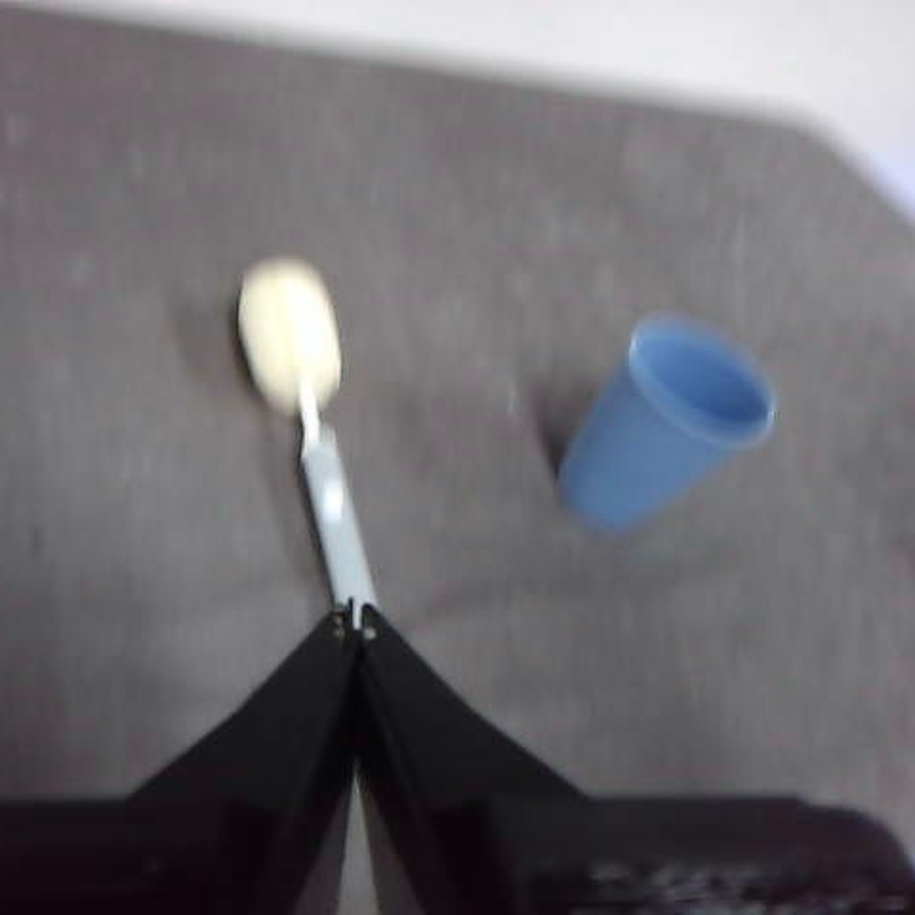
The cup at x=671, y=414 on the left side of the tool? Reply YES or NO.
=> NO
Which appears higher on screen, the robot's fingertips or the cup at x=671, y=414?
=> The cup at x=671, y=414
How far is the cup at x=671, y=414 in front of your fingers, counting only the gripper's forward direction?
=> Approximately 30.6 cm
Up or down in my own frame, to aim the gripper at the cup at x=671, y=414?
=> Down
